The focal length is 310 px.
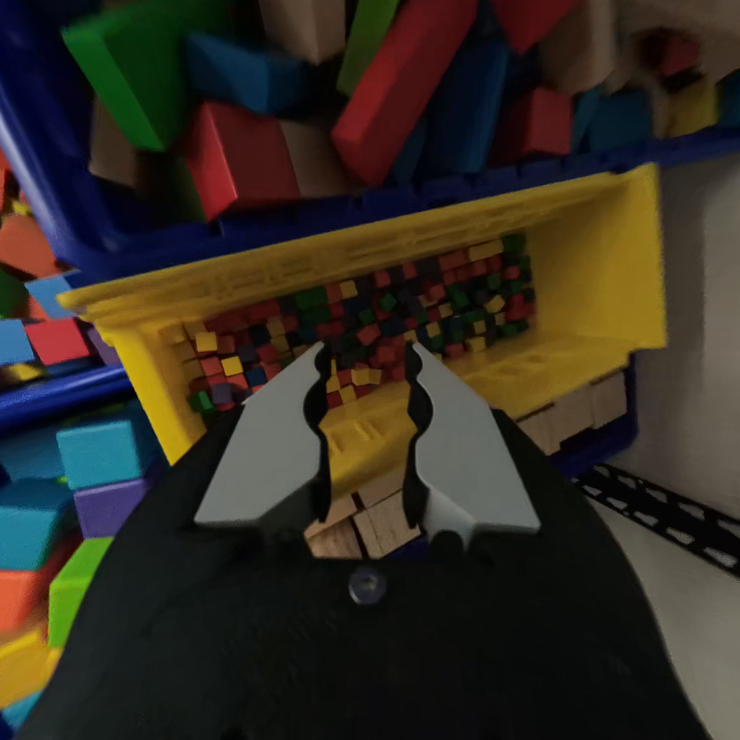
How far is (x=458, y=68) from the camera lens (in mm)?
152

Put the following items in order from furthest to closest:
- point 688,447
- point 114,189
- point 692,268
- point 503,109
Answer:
point 688,447
point 692,268
point 503,109
point 114,189

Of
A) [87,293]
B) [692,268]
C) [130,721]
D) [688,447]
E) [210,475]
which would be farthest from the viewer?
[688,447]

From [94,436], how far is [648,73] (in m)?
0.423

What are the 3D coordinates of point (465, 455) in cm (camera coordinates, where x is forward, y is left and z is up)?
(7.7, -2.4, -2.1)

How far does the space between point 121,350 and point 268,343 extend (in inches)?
2.96

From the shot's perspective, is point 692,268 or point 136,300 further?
point 692,268

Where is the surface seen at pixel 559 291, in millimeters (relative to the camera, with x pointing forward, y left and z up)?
(235, -144, 60)

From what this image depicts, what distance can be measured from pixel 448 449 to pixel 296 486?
0.038 metres

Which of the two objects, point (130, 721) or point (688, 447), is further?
point (688, 447)

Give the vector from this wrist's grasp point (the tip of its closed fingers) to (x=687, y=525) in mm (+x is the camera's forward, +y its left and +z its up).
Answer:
(165, -325, -173)

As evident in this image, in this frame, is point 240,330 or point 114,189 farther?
point 240,330

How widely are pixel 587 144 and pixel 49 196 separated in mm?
266

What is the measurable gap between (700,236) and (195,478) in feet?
1.302

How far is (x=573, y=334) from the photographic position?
233 mm

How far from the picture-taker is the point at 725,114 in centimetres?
20.4

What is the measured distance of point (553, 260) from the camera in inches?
9.17

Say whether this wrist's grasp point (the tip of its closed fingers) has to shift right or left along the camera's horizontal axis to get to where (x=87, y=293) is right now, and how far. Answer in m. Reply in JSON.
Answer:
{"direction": "left", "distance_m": 0.089}

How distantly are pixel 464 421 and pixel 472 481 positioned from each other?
0.81 inches

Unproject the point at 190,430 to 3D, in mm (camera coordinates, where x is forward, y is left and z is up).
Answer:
(165, 95, -32)

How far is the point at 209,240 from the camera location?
0.402ft

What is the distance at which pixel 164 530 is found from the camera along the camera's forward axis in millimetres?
61

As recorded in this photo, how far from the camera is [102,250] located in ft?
0.363

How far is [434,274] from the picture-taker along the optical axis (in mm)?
231

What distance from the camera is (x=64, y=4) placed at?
0.342 ft

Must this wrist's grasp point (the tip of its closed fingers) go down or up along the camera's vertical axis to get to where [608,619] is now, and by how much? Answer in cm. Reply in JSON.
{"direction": "down", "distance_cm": 5.4}

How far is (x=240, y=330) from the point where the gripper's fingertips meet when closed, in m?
0.093
